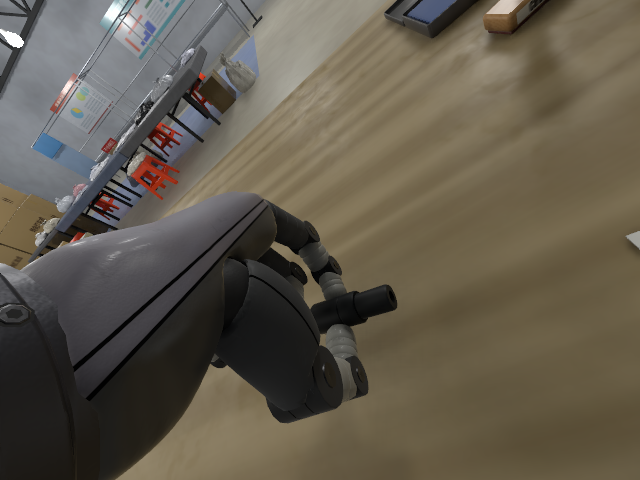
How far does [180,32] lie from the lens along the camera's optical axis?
7434 millimetres

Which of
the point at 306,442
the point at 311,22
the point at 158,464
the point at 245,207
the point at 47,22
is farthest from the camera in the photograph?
the point at 47,22

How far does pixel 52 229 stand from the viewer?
436.0cm

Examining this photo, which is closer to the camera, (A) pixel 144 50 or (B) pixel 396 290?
(B) pixel 396 290

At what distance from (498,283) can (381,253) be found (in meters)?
0.077

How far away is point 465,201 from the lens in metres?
0.184

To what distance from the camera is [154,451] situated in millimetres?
255

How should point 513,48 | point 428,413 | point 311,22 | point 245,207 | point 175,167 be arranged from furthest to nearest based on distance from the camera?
1. point 175,167
2. point 311,22
3. point 513,48
4. point 428,413
5. point 245,207

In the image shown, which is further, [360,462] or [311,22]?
[311,22]

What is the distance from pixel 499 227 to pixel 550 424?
0.321ft

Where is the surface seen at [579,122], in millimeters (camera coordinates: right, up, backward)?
(155, 70, -163)

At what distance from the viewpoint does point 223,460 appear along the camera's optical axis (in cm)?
20.3

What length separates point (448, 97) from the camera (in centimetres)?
24.1

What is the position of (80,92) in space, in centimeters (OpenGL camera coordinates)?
(-695.9, 428.6, -793.5)

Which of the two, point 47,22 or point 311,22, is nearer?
point 311,22

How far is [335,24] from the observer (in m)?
2.869

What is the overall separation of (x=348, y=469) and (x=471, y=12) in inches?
15.96

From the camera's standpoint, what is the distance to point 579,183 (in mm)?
148

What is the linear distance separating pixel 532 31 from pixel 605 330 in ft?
0.767

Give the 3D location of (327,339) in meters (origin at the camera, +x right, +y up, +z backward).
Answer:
(0.004, -0.051, -0.140)

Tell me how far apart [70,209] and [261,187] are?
208.22 inches

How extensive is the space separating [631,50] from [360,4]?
3.367 m

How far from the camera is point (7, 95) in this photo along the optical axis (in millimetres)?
7672
